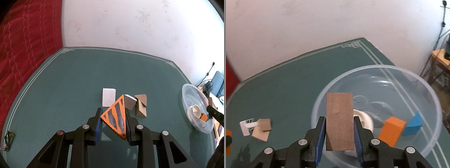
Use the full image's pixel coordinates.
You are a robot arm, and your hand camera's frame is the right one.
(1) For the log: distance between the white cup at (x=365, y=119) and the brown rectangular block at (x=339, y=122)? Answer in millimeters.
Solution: 76 mm
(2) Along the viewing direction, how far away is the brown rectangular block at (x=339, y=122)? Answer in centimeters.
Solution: 10.7 cm
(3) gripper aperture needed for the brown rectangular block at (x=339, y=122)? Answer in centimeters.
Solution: 2.6 cm
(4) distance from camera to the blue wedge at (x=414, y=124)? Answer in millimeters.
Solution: 140 mm
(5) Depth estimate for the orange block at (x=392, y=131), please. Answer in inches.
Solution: 6.0 in
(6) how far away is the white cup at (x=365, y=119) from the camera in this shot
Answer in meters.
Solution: 0.171 m
